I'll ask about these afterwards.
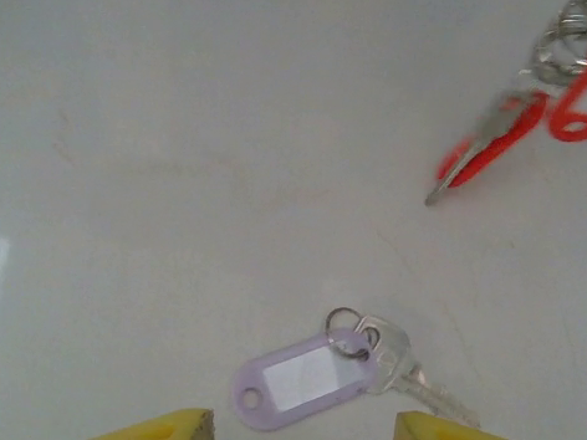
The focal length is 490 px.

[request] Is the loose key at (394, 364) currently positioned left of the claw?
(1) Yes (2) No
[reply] 2
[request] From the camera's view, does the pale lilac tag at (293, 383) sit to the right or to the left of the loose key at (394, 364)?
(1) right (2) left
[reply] 2
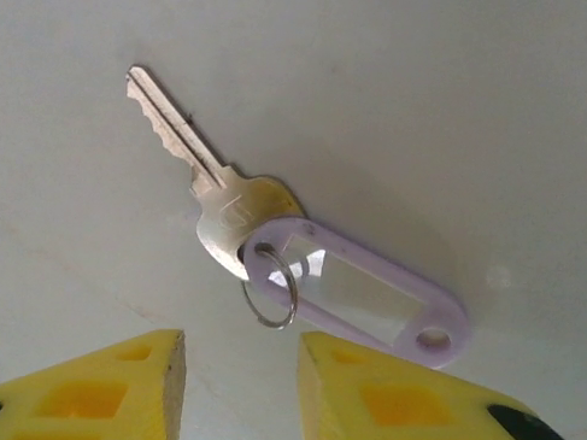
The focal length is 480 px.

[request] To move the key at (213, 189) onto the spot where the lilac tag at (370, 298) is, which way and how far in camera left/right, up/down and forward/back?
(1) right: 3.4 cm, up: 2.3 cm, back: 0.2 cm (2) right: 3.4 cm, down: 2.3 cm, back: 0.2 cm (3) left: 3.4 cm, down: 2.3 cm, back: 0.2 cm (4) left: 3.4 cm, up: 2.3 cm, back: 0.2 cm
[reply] 2
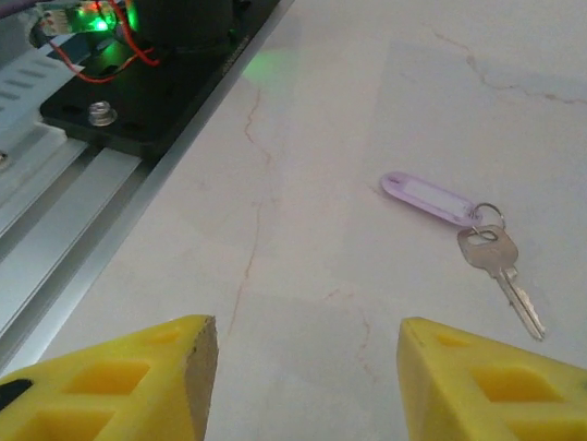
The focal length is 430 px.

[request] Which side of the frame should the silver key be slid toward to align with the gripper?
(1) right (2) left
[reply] 2
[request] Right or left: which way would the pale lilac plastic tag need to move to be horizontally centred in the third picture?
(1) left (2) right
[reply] 1
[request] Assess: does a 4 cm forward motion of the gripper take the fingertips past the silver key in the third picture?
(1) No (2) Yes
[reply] 1
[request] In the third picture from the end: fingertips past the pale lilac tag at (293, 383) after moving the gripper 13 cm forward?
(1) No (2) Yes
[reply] 2
